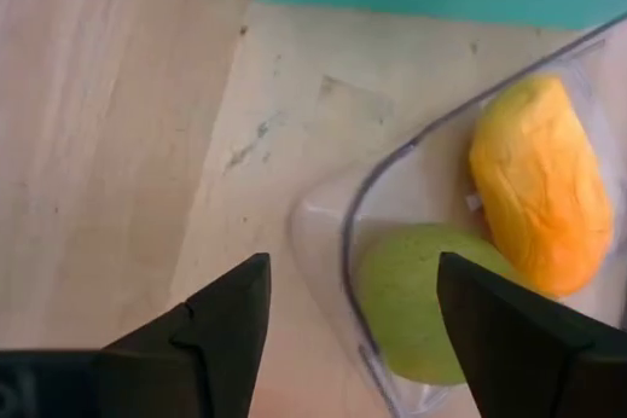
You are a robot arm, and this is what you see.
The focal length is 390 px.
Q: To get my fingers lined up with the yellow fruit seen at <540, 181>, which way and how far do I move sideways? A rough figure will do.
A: Right 97 mm.
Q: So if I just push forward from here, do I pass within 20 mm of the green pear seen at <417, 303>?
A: No.
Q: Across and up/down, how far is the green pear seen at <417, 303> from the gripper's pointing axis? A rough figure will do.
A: Right 31 mm, down 39 mm.
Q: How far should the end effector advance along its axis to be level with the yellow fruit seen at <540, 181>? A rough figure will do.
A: 81 mm.
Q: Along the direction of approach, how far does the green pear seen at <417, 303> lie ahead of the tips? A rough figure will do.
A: 38 mm.
